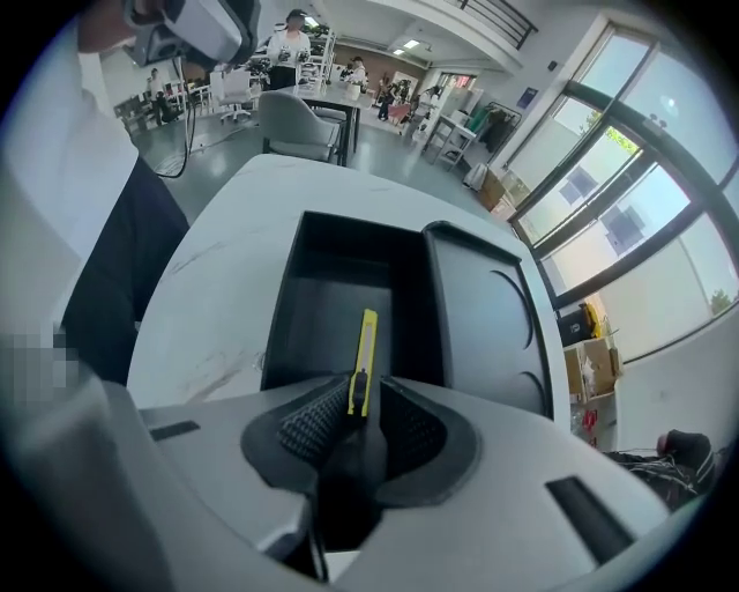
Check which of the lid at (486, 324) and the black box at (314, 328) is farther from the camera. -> The black box
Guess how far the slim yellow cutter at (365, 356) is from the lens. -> Approx. 14.4 cm
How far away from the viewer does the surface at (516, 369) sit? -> Approx. 11.3 cm
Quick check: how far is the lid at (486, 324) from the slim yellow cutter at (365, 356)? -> Approx. 10.4 cm
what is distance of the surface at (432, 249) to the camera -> Approx. 14.1 cm
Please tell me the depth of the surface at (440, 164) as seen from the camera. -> Approx. 260.7 cm
